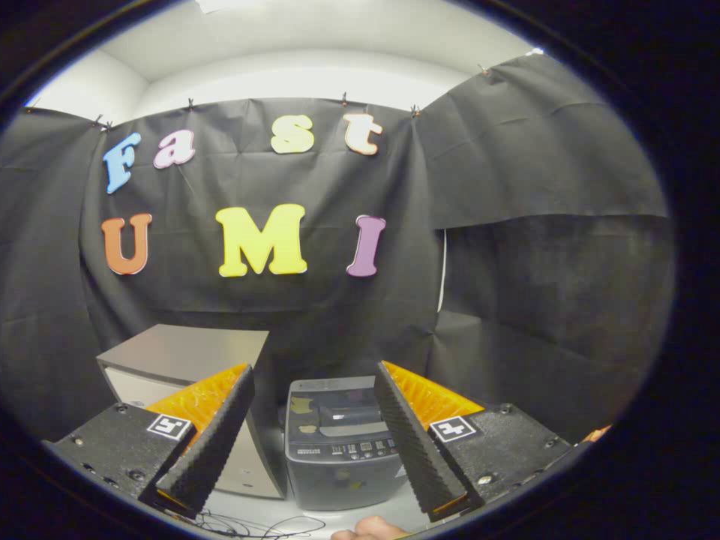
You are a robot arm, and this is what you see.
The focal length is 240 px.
The depth at the surface at <397, 241> is 82.6cm.
The camera is separated from the surface at <274, 200> by 69.3cm.
The distance from the surface at <194, 148> to the surface at <187, 254> is 44.0cm.
The depth at the surface at <431, 151> is 78.8cm.
